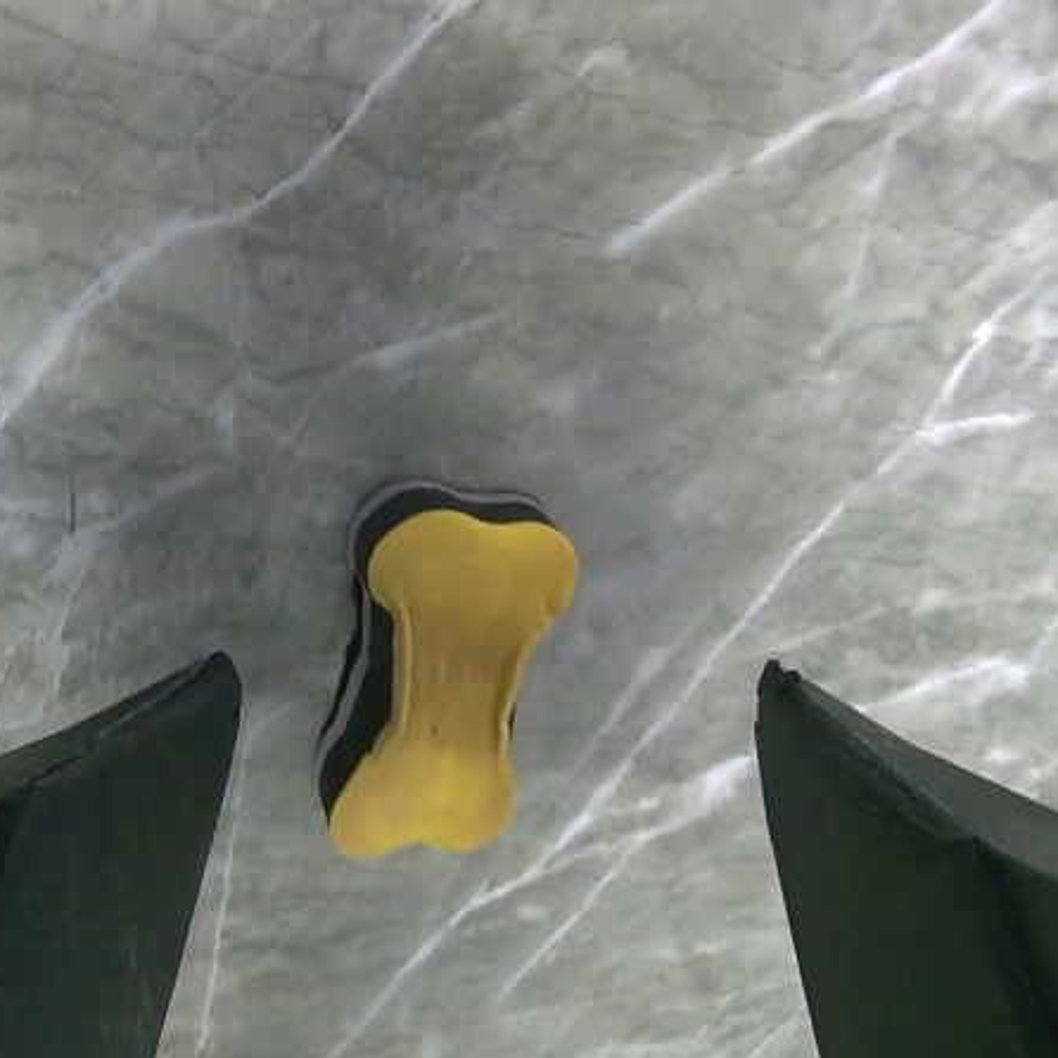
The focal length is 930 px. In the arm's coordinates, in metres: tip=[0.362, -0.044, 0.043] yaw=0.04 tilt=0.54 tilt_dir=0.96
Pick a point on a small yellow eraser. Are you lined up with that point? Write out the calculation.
Small yellow eraser: pixel (442, 689)
Going straight down, the gripper lands at: (471, 642)
Offset right in the image: about -0.005 m
Offset up in the image: about -0.010 m
Image right, in the arm's axes = (cos(yaw), sin(yaw)) = (cos(0.04), sin(0.04)) = (0.999, 0.040)
Image up, in the arm's axes = (-sin(yaw), cos(yaw)) = (-0.040, 0.999)
Move = offset right * image right + offset up * image up = -0.005 * (0.999, 0.040) + (-0.010) * (-0.040, 0.999) = (-0.005, -0.010) m
Target = tip + move = (0.362, -0.044) + (-0.005, -0.010) = (0.357, -0.054) m
Distance to move = sqrt((-0.005)^2 + (-0.010)^2) = 0.011 m
Lined up (within 0.02 m)? 0.011 < 0.02, so yes
